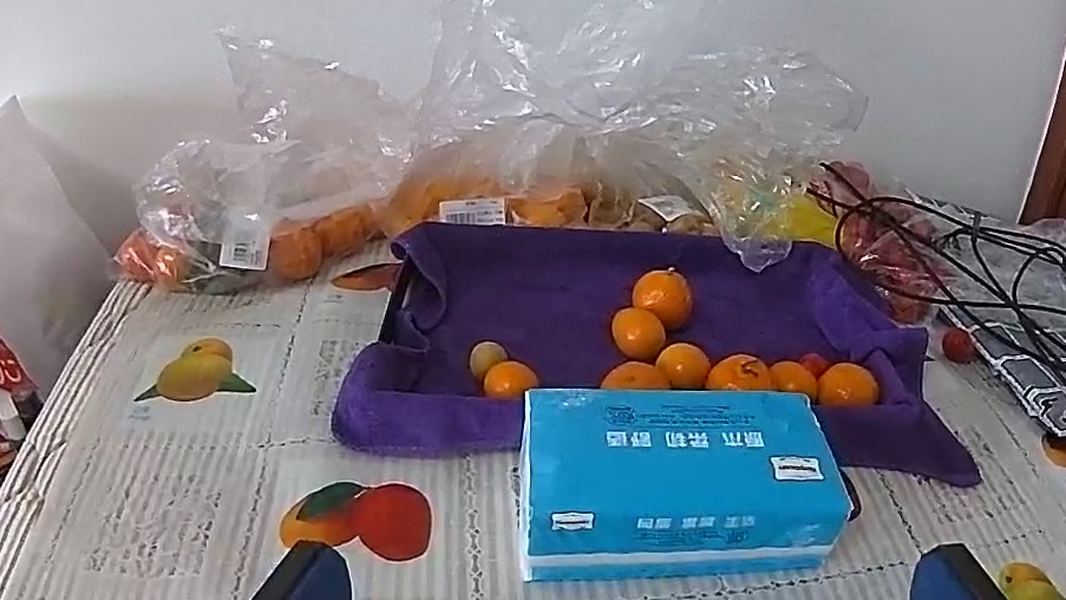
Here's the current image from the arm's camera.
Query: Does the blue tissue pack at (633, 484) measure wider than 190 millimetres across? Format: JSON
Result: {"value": false}
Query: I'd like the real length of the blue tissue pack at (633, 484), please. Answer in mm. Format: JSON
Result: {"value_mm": 155}
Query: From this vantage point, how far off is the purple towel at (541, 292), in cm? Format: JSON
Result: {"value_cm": 54}
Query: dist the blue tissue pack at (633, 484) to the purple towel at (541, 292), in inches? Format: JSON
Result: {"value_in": 10}
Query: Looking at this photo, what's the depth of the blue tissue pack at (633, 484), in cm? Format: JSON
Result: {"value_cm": 33}
